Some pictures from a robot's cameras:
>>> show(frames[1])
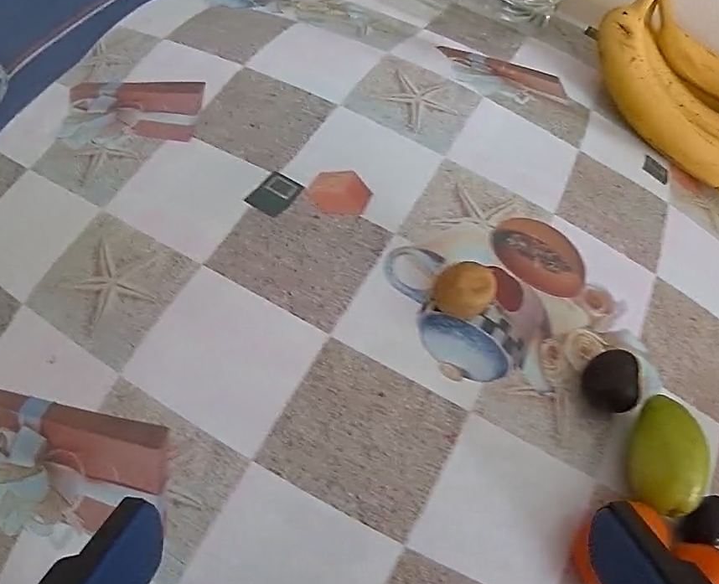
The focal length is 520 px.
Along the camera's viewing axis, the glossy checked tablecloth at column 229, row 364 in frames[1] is 8 inches out.
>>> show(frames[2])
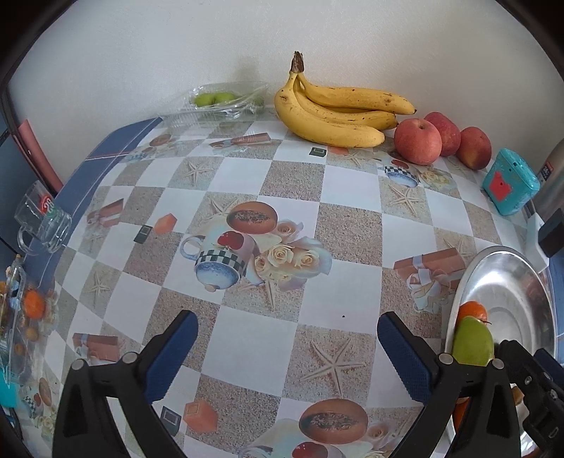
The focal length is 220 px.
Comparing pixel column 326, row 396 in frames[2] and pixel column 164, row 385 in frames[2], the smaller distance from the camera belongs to pixel column 164, row 385 in frames[2].
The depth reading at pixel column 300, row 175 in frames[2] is 10 inches.
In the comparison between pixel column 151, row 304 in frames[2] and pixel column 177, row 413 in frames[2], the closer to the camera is pixel column 177, row 413 in frames[2].
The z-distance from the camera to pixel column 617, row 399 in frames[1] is 8 inches.
